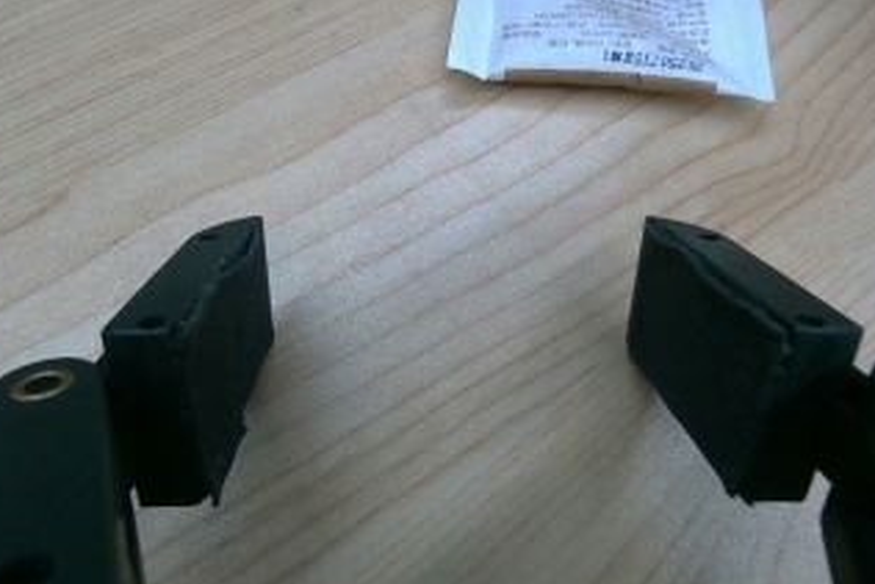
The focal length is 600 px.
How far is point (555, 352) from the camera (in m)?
0.103
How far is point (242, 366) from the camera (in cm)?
8.2
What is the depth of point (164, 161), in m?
0.119
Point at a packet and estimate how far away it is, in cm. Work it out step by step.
Position in the image: (635, 17)
Edges: (459, 0), (762, 24)
Span in pixels = √((762 - 459)² + (24 - 0)²) = 304 px
True span ≈ 6.6 cm
Depth = focal length · true span / span in pixels = 600 · 6.6 / 304 = 13.0 cm
